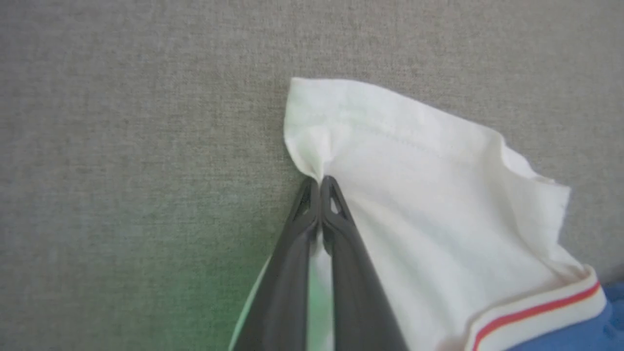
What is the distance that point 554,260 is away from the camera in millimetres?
104

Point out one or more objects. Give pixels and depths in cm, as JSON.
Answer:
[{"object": "white sleeve", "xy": [419, 195], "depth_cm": 10.1}]

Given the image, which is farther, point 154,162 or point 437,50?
point 437,50

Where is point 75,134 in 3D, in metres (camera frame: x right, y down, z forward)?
(-0.089, -0.012, 0.085)

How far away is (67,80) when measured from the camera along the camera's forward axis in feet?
0.285

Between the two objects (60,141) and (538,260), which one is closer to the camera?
(60,141)

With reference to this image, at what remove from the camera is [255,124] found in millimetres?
95

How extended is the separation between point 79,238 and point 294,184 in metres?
0.081

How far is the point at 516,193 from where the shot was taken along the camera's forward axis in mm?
105

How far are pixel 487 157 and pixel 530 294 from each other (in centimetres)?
6.8

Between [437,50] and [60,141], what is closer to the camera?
[60,141]

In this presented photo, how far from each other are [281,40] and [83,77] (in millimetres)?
79

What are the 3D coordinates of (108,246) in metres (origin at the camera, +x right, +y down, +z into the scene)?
(-0.074, 0.029, 0.084)

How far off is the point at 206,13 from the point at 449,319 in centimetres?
16.5

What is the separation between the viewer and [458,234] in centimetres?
10.1

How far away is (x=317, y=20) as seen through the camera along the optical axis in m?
0.104

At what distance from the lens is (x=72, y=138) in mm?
85

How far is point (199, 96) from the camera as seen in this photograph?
0.305ft
